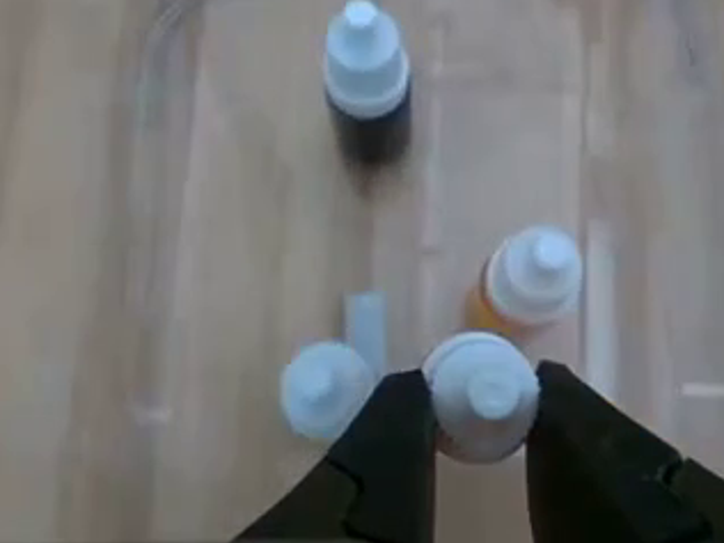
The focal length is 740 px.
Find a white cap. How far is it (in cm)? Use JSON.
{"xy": [479, 370], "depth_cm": 9.5}
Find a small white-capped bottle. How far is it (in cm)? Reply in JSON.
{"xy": [326, 381], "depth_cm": 15.5}
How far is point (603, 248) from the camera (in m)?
0.174
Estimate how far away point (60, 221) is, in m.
0.178
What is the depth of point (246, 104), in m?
0.184
